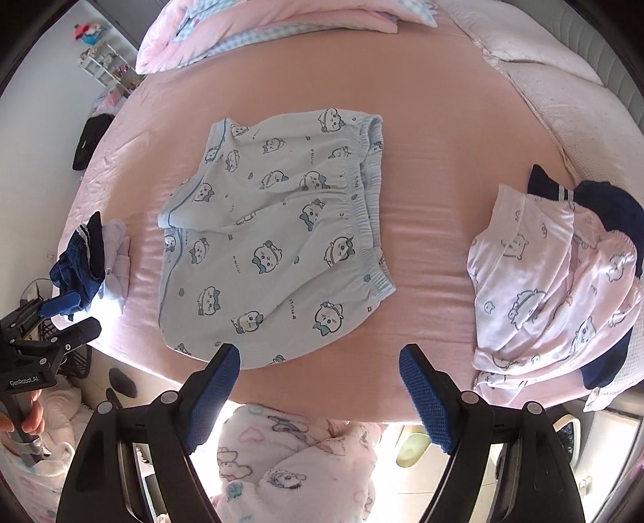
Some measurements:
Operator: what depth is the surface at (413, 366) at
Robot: 9.4 centimetres or so.
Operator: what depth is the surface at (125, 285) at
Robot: 35.0 centimetres or so.
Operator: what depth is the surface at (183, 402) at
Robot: 6.8 centimetres or so.
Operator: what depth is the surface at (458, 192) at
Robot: 25.4 centimetres or so.
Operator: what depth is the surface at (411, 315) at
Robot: 23.9 centimetres or so.
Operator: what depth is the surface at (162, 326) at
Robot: 28.3 centimetres or so.
